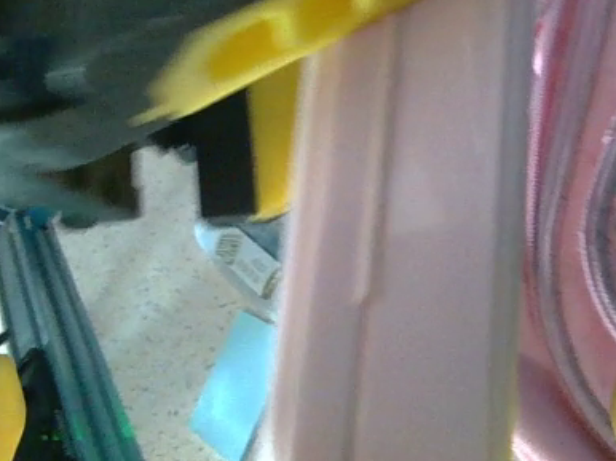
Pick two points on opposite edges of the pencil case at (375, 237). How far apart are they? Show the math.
Actual span: about 2.9 cm
Edge pixels: (288, 233), (522, 245)
Span in the image = sqrt((522 - 288)^2 + (245 - 233)^2) = 234 px
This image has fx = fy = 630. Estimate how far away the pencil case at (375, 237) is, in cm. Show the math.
Distance from the camera = focal length * actual span / span in the image = 630 * 2.9 / 234 = 7.8 cm
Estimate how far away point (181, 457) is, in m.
0.373
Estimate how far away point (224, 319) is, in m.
0.401
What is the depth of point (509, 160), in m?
0.078
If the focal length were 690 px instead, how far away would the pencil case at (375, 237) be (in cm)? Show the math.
Distance from the camera = focal length * actual span / span in the image = 690 * 2.9 / 234 = 8.6 cm
